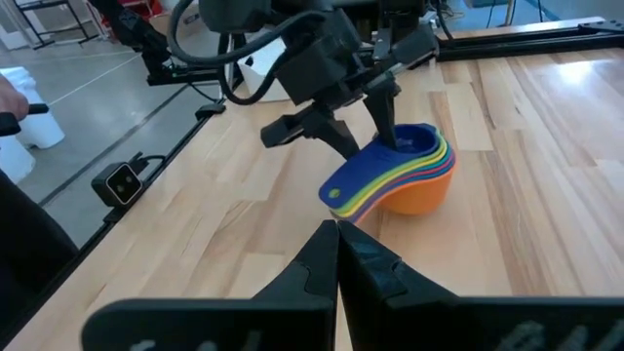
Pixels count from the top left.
Question: Please compare the surface at (526, 179) and the measuring cups located at (405, 175) and say which is nearer to the camera.
Answer: measuring cups located at (405, 175)

Question: What's the distance from my viewpoint to the surface at (69, 273), in m? Digits only.
Answer: 0.36

Question: Distance from the measuring cups located at (405, 175) to the surface at (332, 194), in m? Digits only.
Answer: 0.07

Question: What's the straight distance from the surface at (526, 179) over to the surface at (109, 60), in m? Digits only.
Answer: 5.39

Question: How far does the camera sit from the surface at (176, 271), in m? Digits only.
Answer: 0.33

Question: How far away does the surface at (27, 134) sit from the point where this was shot, in m? Digits only.
Answer: 2.49

Question: Let me know the depth of the surface at (507, 96). [m] Digits only.
Answer: 0.49

